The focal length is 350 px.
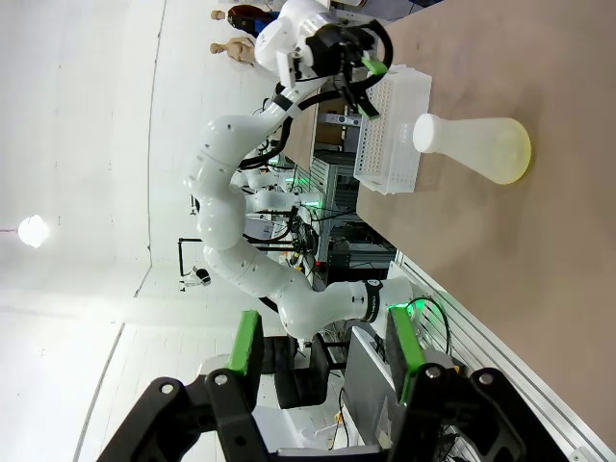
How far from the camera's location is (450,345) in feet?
2.647

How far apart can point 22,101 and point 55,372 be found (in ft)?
13.105

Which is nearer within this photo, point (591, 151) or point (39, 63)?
point (591, 151)

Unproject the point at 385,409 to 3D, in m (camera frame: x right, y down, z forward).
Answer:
(0.234, 0.545, 0.986)

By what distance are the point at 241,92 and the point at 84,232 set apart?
3181 millimetres

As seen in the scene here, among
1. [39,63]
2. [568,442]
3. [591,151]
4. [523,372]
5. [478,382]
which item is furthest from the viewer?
[39,63]

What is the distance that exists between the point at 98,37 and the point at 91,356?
13.959 ft

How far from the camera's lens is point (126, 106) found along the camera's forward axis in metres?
4.256

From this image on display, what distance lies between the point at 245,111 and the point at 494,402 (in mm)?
5096

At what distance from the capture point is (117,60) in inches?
157.19

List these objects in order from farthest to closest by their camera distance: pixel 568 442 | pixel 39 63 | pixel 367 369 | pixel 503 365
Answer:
1. pixel 39 63
2. pixel 367 369
3. pixel 503 365
4. pixel 568 442

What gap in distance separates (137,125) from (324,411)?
14.218ft

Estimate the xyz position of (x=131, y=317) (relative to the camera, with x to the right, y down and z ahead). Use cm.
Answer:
(-220.3, 100.6, 384.0)

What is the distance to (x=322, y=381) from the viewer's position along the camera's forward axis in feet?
8.009

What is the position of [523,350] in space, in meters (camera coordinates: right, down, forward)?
(0.312, 0.169, 0.428)

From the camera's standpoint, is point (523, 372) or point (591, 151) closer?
point (591, 151)

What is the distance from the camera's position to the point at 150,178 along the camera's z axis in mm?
4681

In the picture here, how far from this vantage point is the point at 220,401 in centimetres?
10.1

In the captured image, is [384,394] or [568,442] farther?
[384,394]

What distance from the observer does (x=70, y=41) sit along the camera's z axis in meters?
3.662

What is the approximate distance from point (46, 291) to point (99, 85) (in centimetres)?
299.8

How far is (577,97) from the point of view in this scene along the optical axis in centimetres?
33.8

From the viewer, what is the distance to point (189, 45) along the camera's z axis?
13.851ft
